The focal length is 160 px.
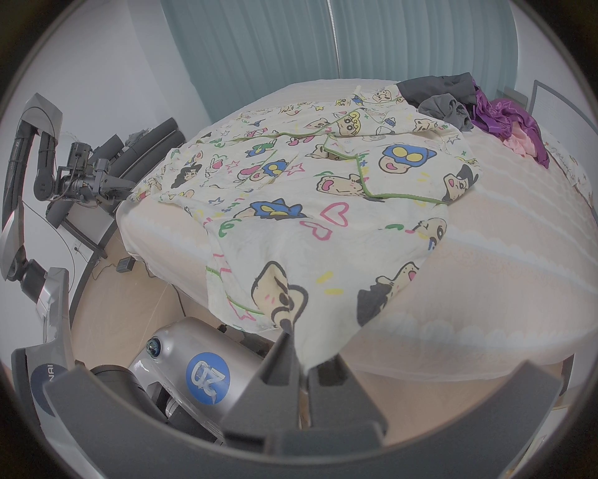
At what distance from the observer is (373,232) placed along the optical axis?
0.098 m

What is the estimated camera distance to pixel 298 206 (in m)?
0.130

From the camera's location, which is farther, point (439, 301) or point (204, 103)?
point (204, 103)

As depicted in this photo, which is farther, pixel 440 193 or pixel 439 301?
pixel 440 193

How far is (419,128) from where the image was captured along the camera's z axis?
0.591 ft

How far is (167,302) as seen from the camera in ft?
1.956

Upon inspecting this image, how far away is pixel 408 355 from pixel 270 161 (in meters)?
0.241

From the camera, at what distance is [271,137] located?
0.250 meters

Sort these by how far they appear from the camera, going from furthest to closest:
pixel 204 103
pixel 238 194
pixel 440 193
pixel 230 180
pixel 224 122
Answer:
pixel 204 103, pixel 224 122, pixel 230 180, pixel 238 194, pixel 440 193

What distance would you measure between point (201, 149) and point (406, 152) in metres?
0.359

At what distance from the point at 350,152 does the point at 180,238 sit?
0.224 meters

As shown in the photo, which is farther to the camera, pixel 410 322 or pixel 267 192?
pixel 267 192

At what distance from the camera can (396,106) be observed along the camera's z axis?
10.14 inches

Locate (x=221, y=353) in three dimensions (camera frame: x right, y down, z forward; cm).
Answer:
(-14.2, 21.0, 24.3)

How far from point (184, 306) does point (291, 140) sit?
0.733 metres

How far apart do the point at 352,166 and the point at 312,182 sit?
4.5 centimetres

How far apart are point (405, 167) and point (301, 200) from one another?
0.099m

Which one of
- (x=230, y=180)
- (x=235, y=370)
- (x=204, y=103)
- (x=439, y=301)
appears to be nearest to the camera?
(x=439, y=301)

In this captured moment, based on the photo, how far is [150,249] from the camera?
190 millimetres

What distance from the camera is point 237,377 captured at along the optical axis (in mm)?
211

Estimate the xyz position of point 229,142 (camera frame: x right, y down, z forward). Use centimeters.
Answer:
(-13.6, -19.1, 27.3)

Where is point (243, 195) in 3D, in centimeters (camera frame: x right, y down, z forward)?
(-5.6, -4.5, 15.5)

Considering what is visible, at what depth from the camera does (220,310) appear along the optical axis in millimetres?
106
